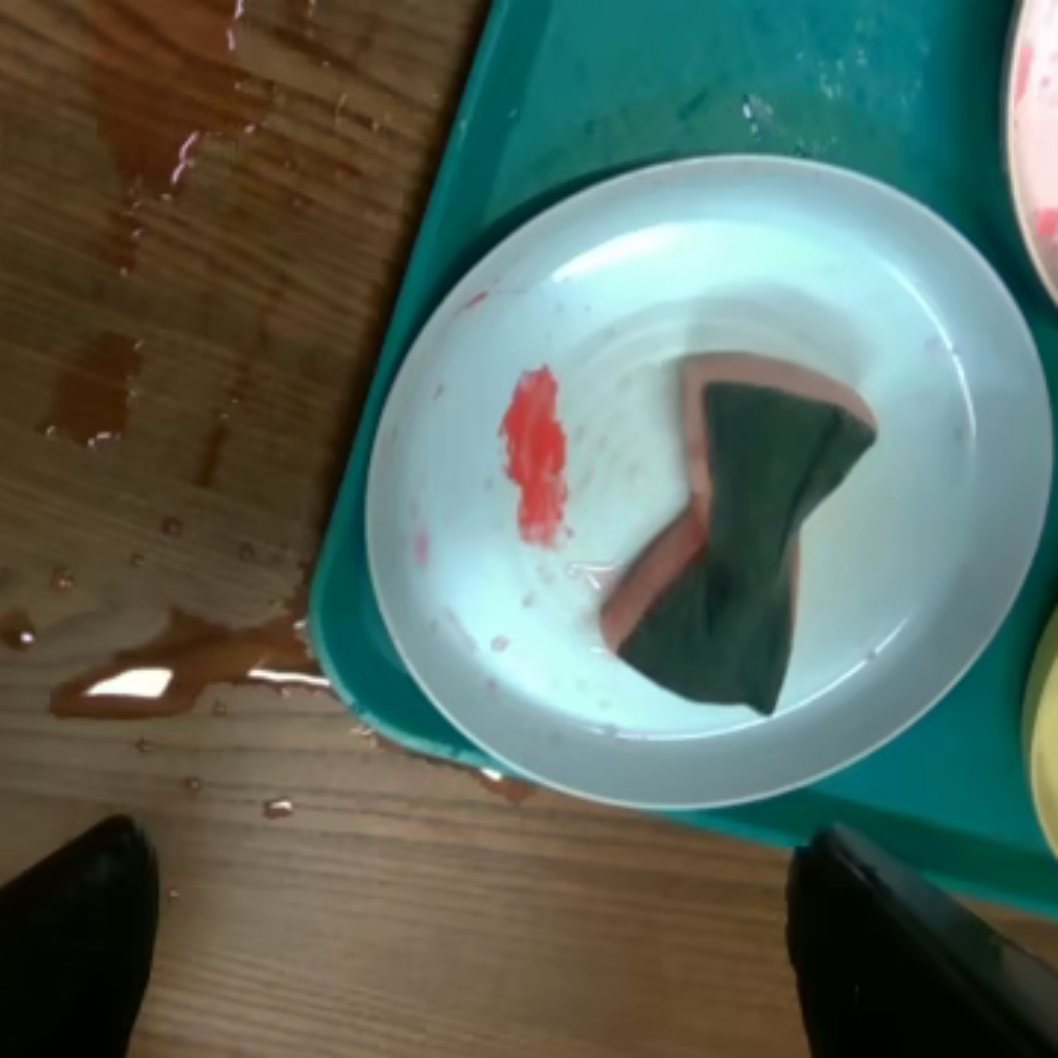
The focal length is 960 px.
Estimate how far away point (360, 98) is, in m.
0.24
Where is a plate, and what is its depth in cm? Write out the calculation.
Location: (718, 254)
Opposite edges: (449, 718), (965, 245)
Size in pixels = √((965 − 449)² + (718 − 245)²) = 700 px
Physical size ≈ 18.5 cm
Distance from the camera = focal length × physical size ÷ size in pixels = 960 × 18.5 ÷ 700 = 25.4 cm
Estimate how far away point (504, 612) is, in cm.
28.4
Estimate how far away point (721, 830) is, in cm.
30.2
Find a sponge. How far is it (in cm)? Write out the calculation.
Location: (777, 424)
Opposite edges: (681, 695), (791, 366)
Size in pixels = √((791 − 681)² + (695 − 366)²) = 347 px
Physical size ≈ 9.5 cm
Distance from the camera = focal length × physical size ÷ size in pixels = 960 × 9.5 ÷ 347 = 26.3 cm
